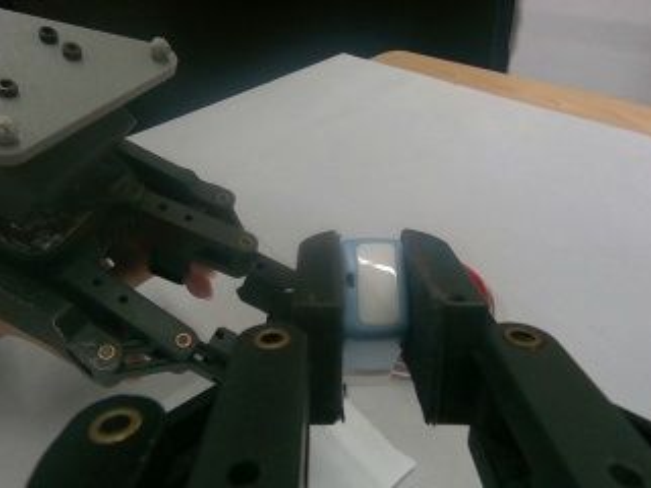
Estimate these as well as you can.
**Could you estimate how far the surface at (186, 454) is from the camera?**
The camera is 62 millimetres from the surface at (186, 454).

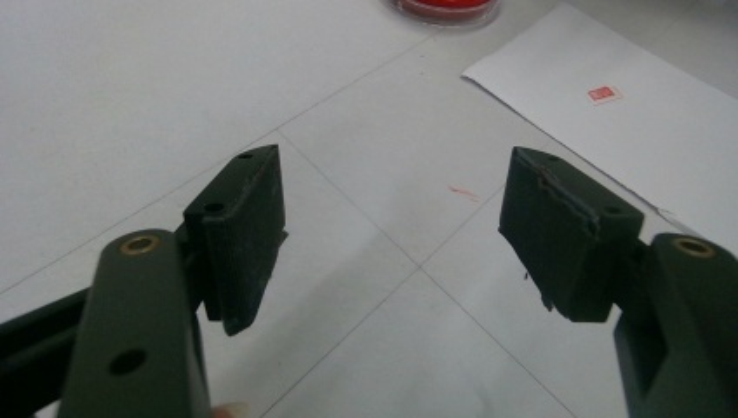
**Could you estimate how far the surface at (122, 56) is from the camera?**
The camera is 193 millimetres from the surface at (122, 56).

